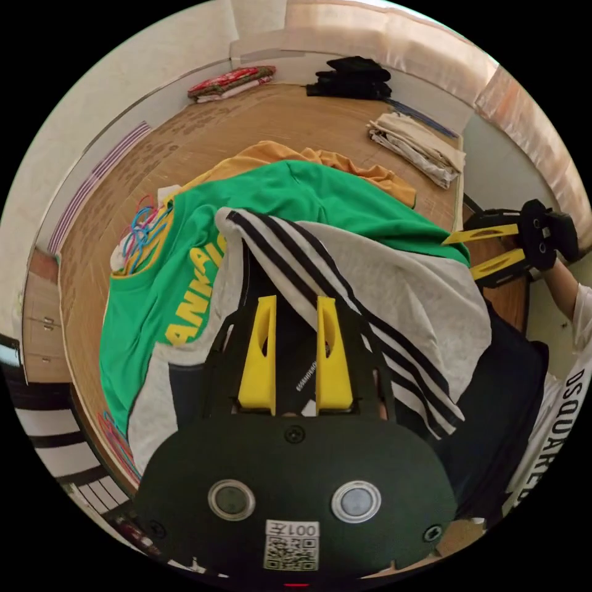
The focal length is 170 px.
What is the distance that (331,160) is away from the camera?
0.32 meters

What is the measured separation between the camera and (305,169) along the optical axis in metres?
0.26

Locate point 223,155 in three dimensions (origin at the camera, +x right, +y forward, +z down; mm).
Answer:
(-254, 429, -489)

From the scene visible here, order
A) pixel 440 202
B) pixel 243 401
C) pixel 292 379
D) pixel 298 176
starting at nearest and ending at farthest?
pixel 243 401, pixel 292 379, pixel 298 176, pixel 440 202

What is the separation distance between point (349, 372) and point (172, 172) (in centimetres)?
80.3

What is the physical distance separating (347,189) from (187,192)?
12.29 inches

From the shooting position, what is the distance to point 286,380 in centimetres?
19.9

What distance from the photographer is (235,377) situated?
69 mm

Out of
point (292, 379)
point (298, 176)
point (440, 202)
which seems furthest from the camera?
point (440, 202)

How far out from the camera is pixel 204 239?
254 mm

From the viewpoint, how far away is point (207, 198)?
0.27 m

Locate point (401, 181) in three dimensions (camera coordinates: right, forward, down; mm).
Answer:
(256, 329, -299)

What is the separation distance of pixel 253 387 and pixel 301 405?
0.15 m

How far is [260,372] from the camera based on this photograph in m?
0.07

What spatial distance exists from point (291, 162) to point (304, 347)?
12.52 inches

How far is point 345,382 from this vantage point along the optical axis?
0.225ft

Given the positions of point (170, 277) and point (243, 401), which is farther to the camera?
point (170, 277)

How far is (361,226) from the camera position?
0.25 metres

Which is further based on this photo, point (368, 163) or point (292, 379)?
point (368, 163)

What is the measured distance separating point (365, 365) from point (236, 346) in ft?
0.21

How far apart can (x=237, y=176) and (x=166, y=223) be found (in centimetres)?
17.9

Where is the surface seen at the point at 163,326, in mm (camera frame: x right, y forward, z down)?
(-230, 239, 43)

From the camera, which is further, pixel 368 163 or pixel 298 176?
pixel 368 163
